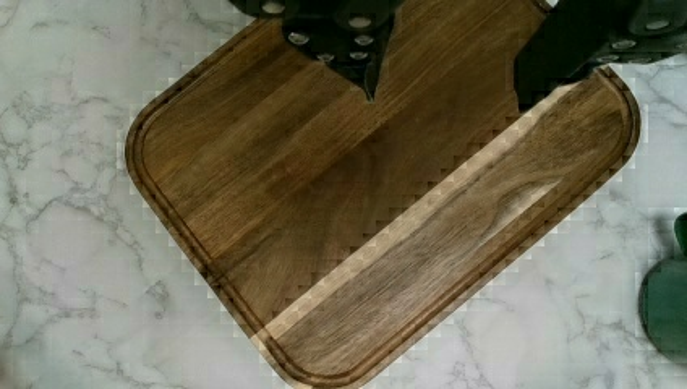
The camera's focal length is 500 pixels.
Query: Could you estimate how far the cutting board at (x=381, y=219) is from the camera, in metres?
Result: 0.430
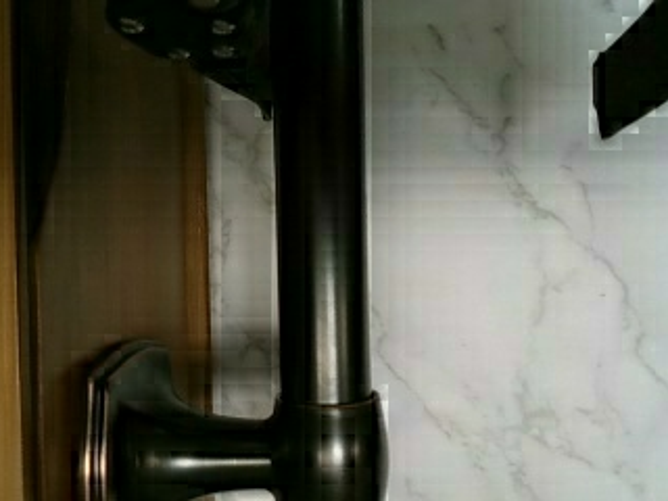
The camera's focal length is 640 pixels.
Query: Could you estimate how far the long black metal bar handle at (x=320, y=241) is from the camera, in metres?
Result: 0.143
